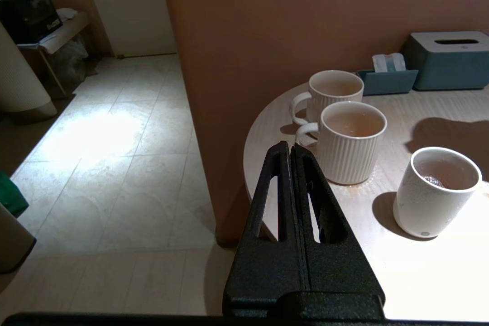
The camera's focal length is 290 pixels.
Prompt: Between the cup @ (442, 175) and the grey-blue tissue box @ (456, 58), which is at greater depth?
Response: the grey-blue tissue box

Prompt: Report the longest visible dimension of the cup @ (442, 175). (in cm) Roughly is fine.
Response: 12 centimeters

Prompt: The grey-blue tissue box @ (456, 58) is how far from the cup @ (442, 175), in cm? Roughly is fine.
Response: 38 centimeters

